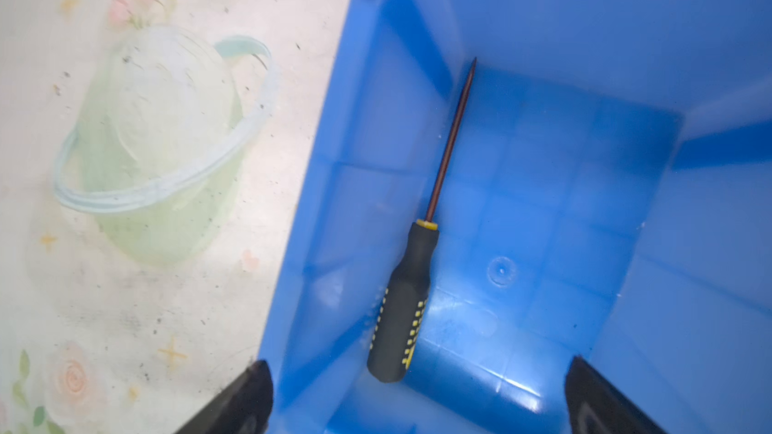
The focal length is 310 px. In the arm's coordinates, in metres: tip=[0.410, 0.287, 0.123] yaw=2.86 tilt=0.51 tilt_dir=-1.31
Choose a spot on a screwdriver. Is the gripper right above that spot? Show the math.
Screwdriver: pixel (405, 299)
Going straight down, the gripper lands at: (470, 268)
Error right in the picture: about -0.035 m
Error up in the picture: about -0.013 m
Picture right, in the arm's axes = (cos(yaw), sin(yaw)) = (cos(2.86), sin(2.86)) = (-0.961, 0.278)
Picture up, in the arm's axes = (-sin(yaw), cos(yaw)) = (-0.278, -0.961)
Move = error right * picture right + error up * picture up = -0.035 * (-0.961, 0.278) + (-0.013) * (-0.278, -0.961) = (0.037, 0.003) m
Goal = tip + move = (0.410, 0.287) + (0.037, 0.003) = (0.447, 0.290) m
Distance to move = sqrt(0.037^2 + 0.003^2) = 0.037 m
Lined up (within 0.02 m)? 0.037 >= 0.02, so no
